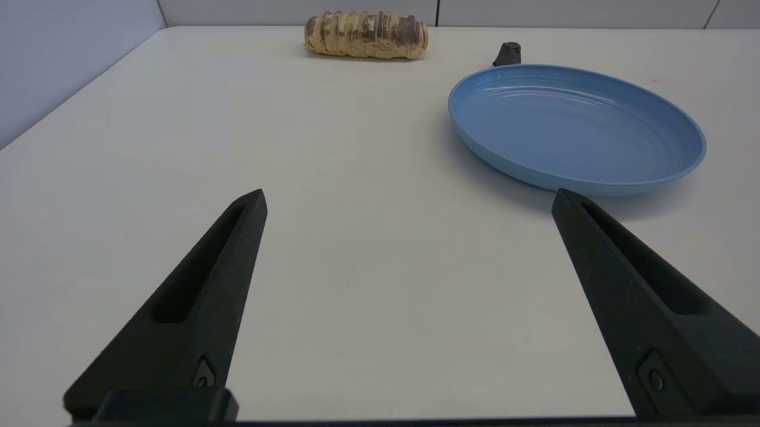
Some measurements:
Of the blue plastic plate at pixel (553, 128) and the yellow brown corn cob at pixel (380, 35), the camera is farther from the yellow brown corn cob.
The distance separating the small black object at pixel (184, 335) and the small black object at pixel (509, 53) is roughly 0.460 m.
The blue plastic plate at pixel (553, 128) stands 0.027 m high.
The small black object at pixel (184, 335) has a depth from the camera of 0.070 m.
